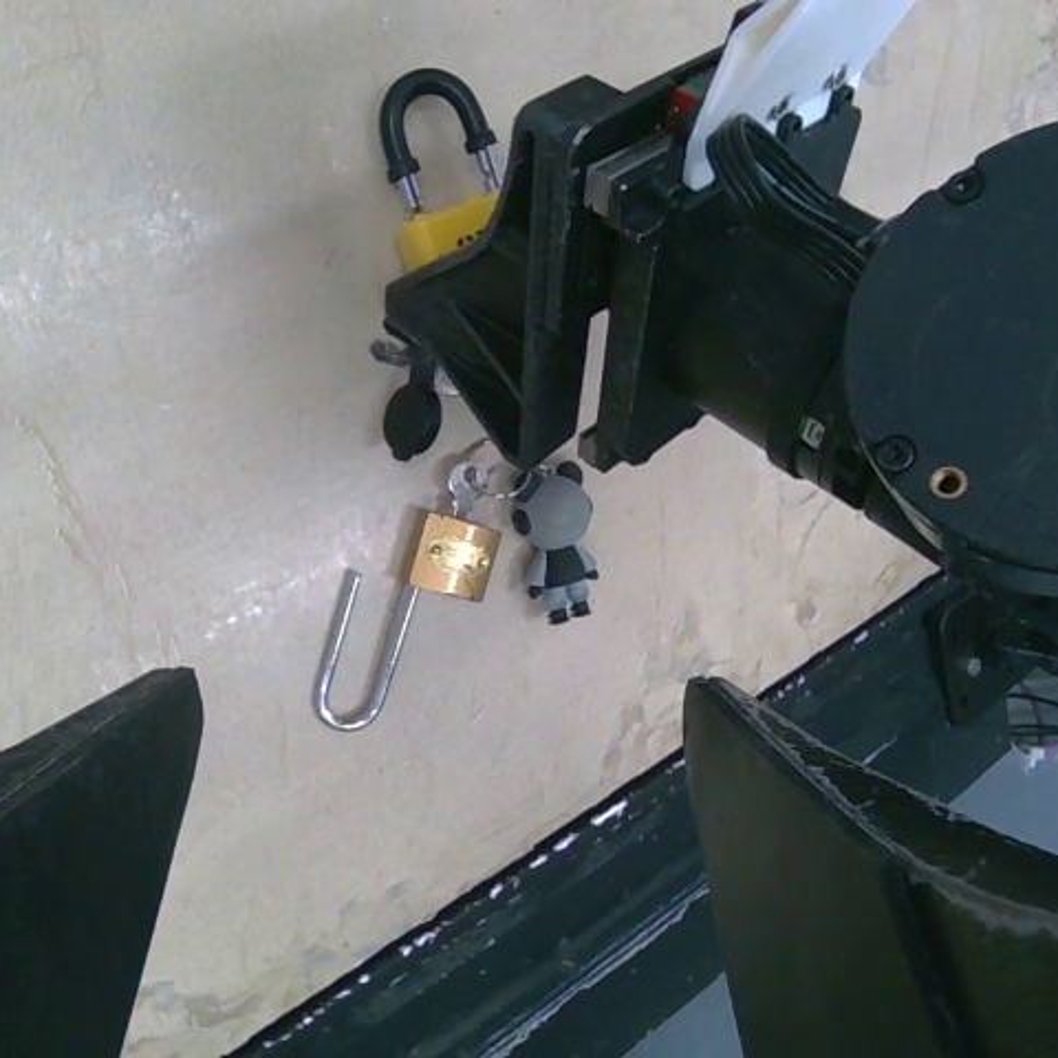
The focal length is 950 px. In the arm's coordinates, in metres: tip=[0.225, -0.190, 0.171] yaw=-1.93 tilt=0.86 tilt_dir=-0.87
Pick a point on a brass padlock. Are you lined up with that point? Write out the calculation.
Brass padlock: pixel (457, 545)
Spot straight below the gripper: (191, 558)
Gap right in the image ≈ 0.086 m
Gap up in the image ≈ 0.000 m
Image right, in the arm's axes = (cos(yaw), sin(yaw)) = (cos(-1.93), sin(-1.93)) = (-0.352, -0.936)
Image up, in the arm's axes = (-sin(yaw), cos(yaw)) = (0.936, -0.352)
Move = gap right * image right + gap up * image up = 0.086 * (-0.352, -0.936) + 0.000 * (0.936, -0.352) = (-0.030, -0.080) m
Target = tip + move = (0.225, -0.190) + (-0.030, -0.080) = (0.195, -0.270) m
Length of the move = sqrt((-0.030)^2 + (-0.080)^2) = 0.085 m
Lined up (within 0.02 m)? 0.085 >= 0.02, so no
